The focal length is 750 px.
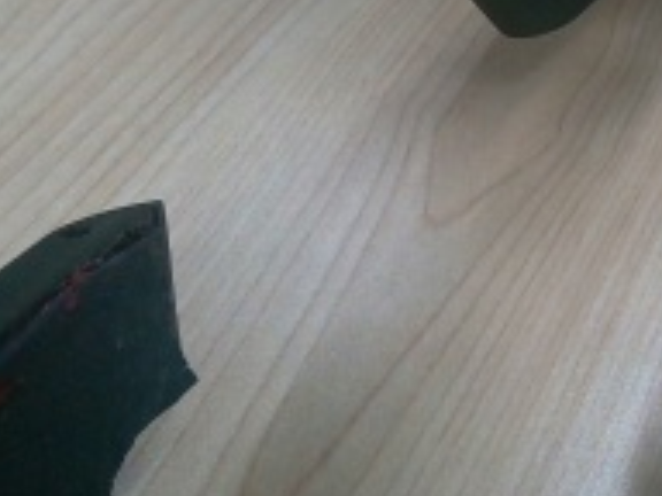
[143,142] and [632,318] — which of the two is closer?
[632,318]

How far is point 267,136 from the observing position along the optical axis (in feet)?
0.494

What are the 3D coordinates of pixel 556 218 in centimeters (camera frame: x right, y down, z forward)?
(4.2, -0.5, 13.5)

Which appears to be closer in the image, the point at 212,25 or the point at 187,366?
the point at 187,366

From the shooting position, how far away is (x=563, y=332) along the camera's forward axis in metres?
0.123

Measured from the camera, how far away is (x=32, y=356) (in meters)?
0.067

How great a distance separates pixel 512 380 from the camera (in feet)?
0.392

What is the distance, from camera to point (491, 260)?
131mm

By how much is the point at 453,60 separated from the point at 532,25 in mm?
38

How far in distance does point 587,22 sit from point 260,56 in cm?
7.4

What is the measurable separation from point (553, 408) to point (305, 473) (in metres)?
0.040

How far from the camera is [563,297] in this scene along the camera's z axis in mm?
126

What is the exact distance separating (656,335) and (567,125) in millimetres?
48

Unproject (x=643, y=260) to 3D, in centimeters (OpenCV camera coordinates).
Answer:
(5.6, 0.2, 12.9)

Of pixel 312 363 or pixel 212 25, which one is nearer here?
pixel 312 363

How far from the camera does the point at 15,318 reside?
0.067m

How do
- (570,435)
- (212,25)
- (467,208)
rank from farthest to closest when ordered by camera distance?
(212,25)
(467,208)
(570,435)

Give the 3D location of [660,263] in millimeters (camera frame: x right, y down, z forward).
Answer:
(59, 3, 128)

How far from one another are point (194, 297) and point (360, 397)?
0.110ft

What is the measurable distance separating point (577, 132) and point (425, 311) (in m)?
0.051

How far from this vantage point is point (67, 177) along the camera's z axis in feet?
0.488

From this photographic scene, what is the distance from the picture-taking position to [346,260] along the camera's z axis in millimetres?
134

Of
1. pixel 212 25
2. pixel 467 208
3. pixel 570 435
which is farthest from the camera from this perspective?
pixel 212 25
